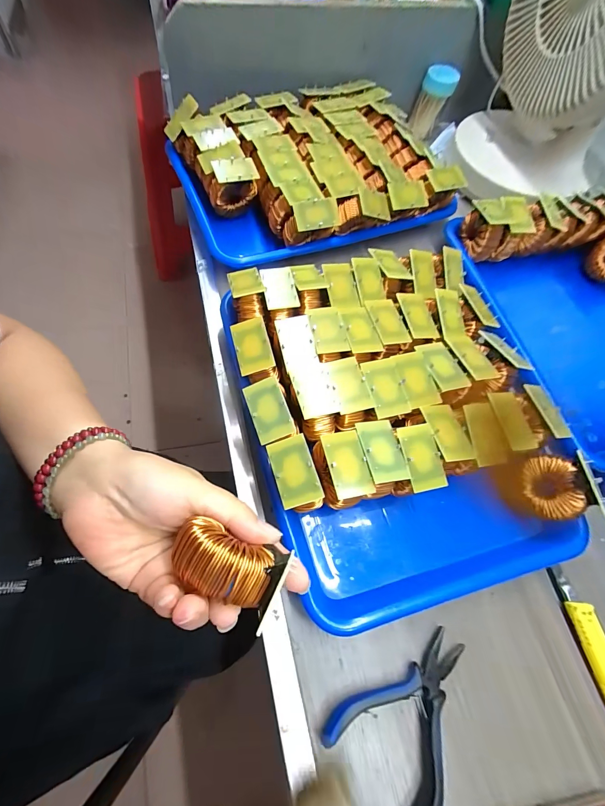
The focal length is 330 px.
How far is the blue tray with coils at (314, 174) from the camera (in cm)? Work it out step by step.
Edge pixels: (202, 191), (458, 168)
Real size ~ 32.7 cm
Size in the image = sqrt((458 - 202)**2 + (191 - 168)**2) = 257 px
Distance = focal length * real size / size in the image = 330 * 32.7 / 257 = 42.0 cm
